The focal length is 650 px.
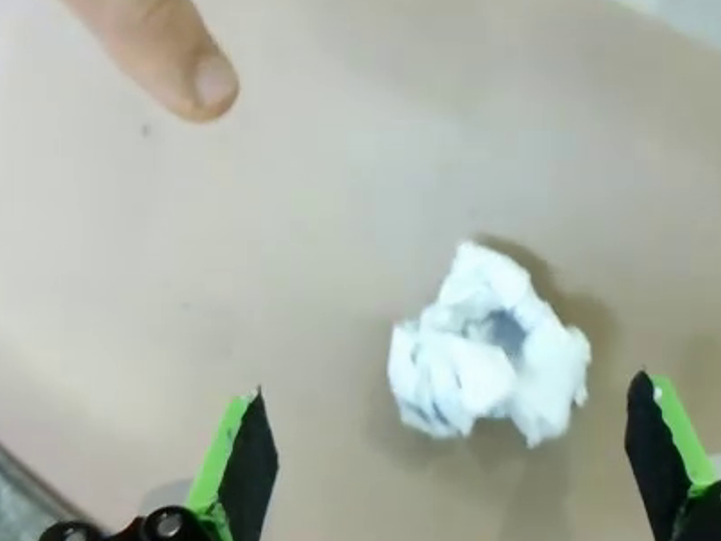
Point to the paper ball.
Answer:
(487, 344)

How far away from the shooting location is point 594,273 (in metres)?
0.176

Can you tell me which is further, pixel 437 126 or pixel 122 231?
pixel 122 231

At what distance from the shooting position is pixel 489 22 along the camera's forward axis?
0.568 ft

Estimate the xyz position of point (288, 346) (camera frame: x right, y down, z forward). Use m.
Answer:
(-0.024, 0.025, 0.213)

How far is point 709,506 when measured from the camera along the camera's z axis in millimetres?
89

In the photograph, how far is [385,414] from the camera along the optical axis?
0.672 feet

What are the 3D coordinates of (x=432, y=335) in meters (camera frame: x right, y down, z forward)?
(0.017, 0.016, 0.156)

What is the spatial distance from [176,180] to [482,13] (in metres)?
0.114

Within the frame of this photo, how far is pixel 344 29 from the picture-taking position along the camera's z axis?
7.41 inches

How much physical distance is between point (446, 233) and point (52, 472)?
211 mm

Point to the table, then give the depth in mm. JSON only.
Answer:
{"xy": [131, 291], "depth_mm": 232}

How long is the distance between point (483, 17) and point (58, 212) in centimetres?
17.4

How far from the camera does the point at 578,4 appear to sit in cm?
16.4

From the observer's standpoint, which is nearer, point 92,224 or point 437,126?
point 437,126

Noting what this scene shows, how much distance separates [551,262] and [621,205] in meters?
0.026

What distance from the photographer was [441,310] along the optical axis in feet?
0.563

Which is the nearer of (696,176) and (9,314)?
(696,176)

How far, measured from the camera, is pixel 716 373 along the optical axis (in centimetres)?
16.8
